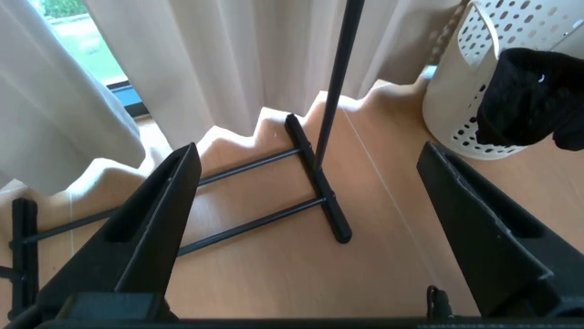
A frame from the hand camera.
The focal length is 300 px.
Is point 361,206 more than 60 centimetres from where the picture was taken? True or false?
true
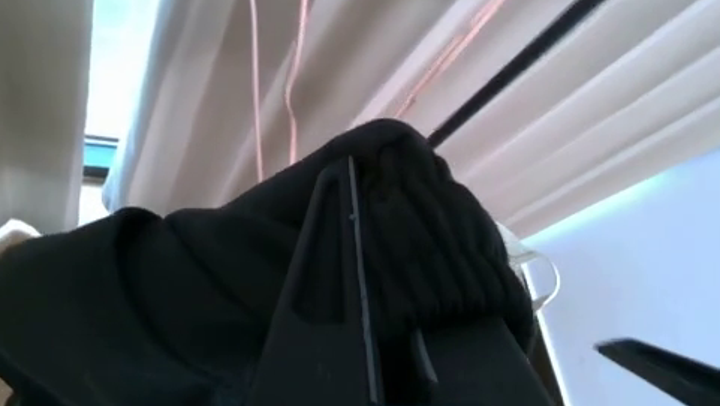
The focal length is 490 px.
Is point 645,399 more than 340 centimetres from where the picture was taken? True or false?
false
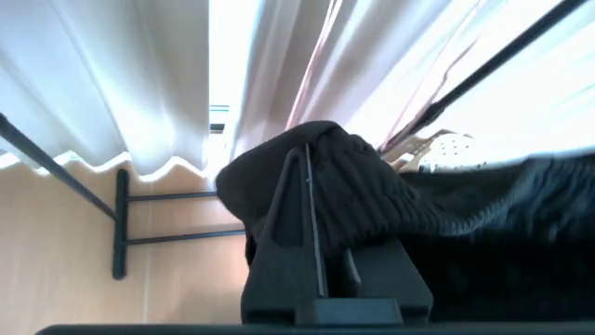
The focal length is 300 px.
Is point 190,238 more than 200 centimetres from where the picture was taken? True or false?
false
